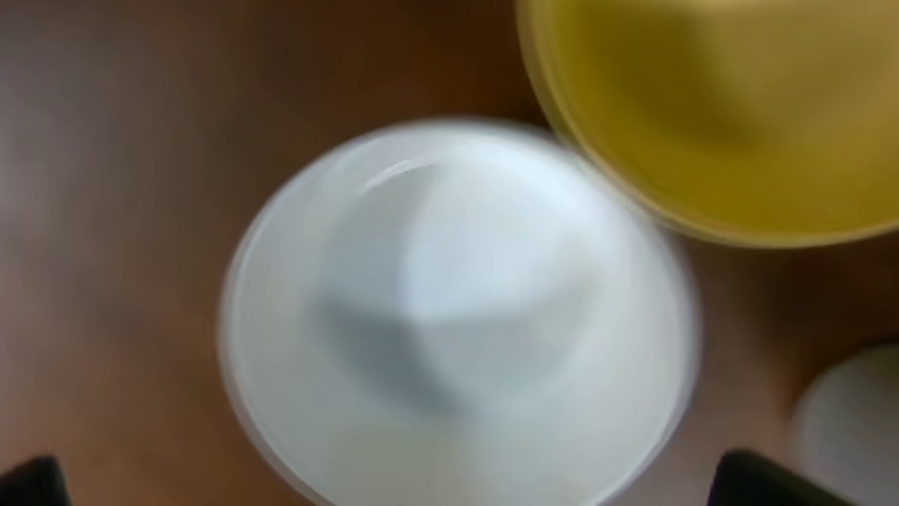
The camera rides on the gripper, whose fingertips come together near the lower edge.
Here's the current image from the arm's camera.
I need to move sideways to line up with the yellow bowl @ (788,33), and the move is 105 mm right.
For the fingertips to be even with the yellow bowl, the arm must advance 115 mm.
